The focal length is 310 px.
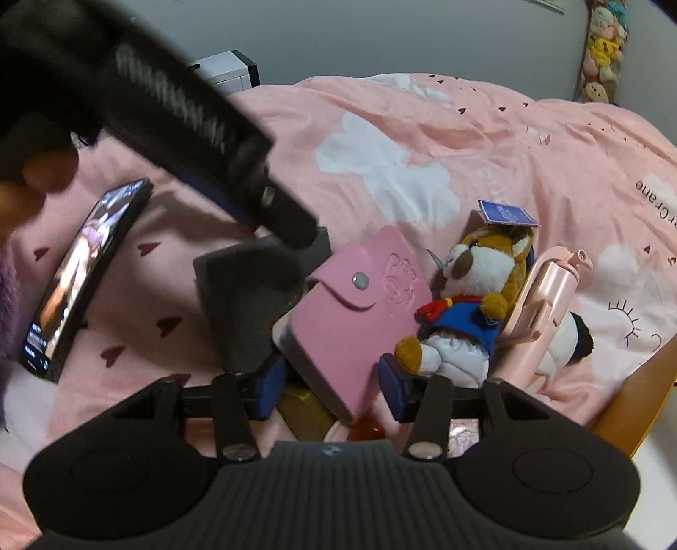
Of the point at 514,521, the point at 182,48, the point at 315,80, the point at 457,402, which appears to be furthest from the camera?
the point at 182,48

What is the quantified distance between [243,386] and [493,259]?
16.2 cm

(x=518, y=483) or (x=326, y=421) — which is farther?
(x=326, y=421)

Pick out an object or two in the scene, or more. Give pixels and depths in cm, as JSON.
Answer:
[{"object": "pink card wallet", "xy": [359, 313], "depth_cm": 17.0}, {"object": "plush toy", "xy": [469, 304], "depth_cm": 18.3}, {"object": "bed", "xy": [423, 139], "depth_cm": 33.5}]

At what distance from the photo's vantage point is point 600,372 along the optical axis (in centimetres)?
21.4

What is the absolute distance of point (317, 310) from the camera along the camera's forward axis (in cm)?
15.3

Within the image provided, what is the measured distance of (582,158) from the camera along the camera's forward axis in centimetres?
36.5

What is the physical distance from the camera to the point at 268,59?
3.162 feet

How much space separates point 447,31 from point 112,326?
157.0cm

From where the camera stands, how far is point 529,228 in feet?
0.601

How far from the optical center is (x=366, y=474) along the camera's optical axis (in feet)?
0.157

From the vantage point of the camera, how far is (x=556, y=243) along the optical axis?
0.263 metres

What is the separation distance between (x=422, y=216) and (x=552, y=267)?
10.7 centimetres

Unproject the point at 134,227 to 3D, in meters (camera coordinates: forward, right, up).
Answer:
(0.178, -0.130, 0.038)

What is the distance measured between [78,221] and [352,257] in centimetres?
22.4

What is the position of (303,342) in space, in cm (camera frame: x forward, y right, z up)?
(14.3, -1.3, -2.6)

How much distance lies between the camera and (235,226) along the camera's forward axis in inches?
7.54

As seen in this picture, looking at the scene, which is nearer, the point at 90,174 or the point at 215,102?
the point at 215,102
